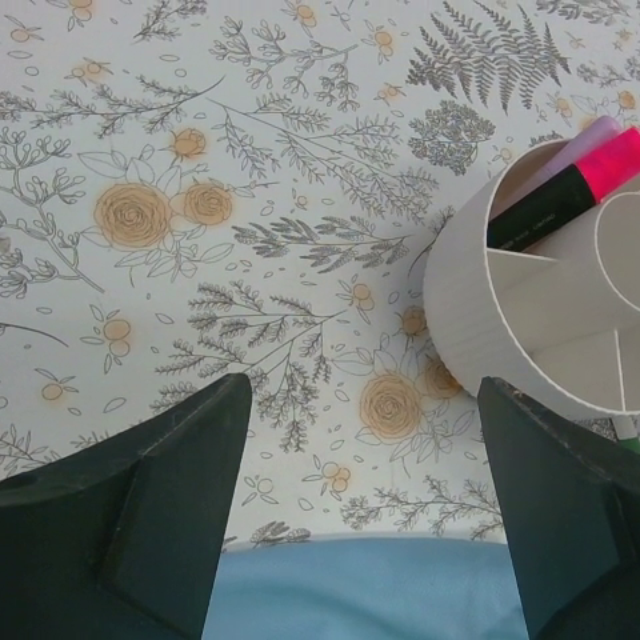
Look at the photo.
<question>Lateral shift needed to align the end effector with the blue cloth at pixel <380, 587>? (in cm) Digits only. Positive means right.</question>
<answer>+0.8</answer>
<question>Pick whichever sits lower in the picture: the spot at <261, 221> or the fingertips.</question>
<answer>the fingertips</answer>
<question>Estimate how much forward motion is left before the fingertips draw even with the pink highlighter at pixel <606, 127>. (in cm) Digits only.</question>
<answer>15.7</answer>
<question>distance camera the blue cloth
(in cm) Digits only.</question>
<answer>25.9</answer>
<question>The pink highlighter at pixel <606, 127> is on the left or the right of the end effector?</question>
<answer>right</answer>
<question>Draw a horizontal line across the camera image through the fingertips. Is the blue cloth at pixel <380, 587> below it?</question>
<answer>yes</answer>
